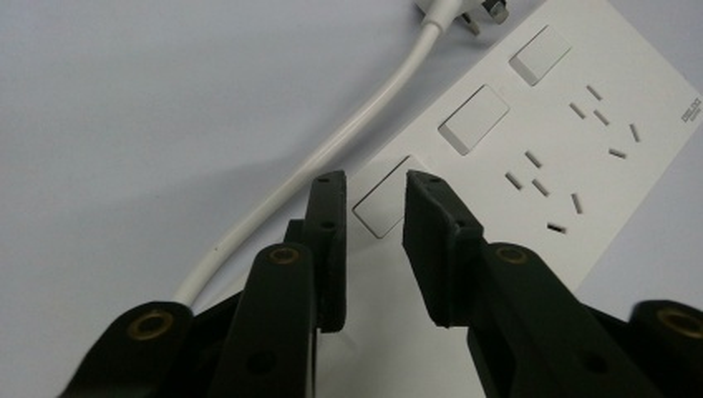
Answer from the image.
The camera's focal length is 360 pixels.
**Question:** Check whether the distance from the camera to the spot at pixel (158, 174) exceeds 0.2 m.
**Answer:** No

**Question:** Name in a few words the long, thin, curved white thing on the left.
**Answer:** A power cord

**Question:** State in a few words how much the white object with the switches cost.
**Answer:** Can't tell from the photo

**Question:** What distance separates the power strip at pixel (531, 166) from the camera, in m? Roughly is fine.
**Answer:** Around 0.13 m.

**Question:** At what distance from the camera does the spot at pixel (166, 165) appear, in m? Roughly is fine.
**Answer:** 0.14 m or so.

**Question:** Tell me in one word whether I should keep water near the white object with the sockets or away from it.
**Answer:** Away

